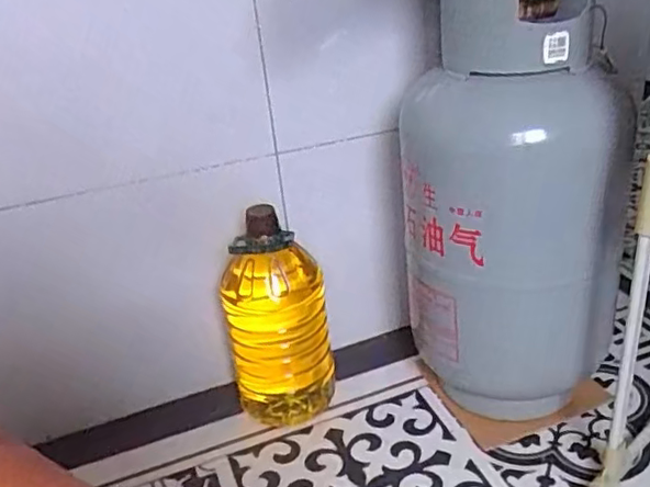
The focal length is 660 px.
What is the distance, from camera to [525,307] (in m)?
0.839

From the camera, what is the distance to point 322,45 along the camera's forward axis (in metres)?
0.985

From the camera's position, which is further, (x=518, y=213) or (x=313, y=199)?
(x=313, y=199)

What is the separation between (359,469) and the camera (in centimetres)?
96.6

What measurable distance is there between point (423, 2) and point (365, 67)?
0.566ft

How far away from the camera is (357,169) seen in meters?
1.102

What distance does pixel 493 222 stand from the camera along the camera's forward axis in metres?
0.796

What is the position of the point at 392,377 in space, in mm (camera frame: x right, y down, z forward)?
(120, 235, 1143)

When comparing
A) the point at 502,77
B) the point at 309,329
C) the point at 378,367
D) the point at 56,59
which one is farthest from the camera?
the point at 378,367

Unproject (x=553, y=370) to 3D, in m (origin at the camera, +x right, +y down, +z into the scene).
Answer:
(0.319, 0.176, 0.890)

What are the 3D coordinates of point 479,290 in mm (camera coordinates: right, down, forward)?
(206, 62, 862)

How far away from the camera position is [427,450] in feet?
3.213

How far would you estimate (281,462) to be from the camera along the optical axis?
0.998 metres

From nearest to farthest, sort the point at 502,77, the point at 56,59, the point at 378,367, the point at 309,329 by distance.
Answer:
the point at 502,77 → the point at 56,59 → the point at 309,329 → the point at 378,367

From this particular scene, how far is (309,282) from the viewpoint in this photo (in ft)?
3.284

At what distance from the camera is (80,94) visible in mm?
926

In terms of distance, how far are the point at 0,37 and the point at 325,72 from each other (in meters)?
0.432

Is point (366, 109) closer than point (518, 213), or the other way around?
point (518, 213)

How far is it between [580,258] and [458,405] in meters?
0.373

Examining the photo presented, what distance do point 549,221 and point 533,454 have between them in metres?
0.380

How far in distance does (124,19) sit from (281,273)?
0.410 m

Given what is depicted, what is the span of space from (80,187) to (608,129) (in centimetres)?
70.1

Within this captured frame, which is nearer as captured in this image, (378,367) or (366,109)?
(366,109)
